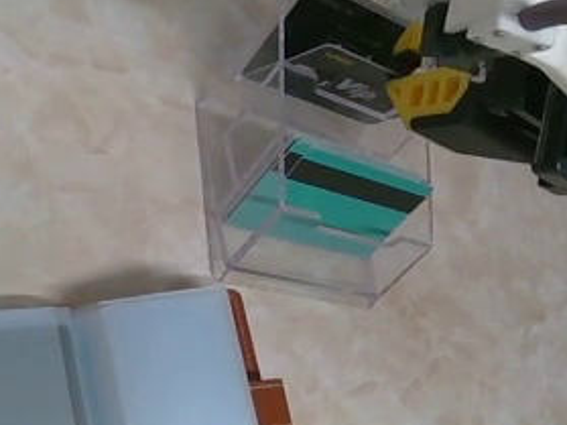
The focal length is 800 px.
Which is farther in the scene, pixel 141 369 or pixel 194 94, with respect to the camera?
pixel 194 94

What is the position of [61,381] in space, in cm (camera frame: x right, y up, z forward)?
(-7.7, -5.9, 27.0)

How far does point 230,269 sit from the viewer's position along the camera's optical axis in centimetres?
36.6

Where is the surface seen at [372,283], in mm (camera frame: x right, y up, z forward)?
(47, -38, 435)

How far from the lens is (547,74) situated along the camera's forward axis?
0.910ft

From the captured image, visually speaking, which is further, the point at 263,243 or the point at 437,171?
the point at 437,171

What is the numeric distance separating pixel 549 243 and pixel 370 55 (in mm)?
265

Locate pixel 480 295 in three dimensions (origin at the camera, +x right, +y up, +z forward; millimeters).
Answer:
(119, -51, 505)

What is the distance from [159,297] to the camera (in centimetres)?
30.0

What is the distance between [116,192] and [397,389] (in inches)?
7.11

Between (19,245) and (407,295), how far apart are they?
23.3cm

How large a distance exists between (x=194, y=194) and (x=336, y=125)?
3.19 inches

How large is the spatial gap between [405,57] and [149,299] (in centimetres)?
16.5

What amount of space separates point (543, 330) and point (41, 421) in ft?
1.228

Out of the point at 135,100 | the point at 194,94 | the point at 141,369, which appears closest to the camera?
the point at 141,369

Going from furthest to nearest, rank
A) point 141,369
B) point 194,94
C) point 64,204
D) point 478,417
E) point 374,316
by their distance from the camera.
point 478,417
point 374,316
point 194,94
point 64,204
point 141,369

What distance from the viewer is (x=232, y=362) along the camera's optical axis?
0.302 metres

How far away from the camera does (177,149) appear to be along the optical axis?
37.5 centimetres

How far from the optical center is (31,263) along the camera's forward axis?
0.974ft

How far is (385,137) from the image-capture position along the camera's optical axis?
0.433 metres

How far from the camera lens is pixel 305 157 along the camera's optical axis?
0.354m

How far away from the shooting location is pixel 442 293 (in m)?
0.477

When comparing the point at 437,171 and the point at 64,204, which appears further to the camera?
the point at 437,171
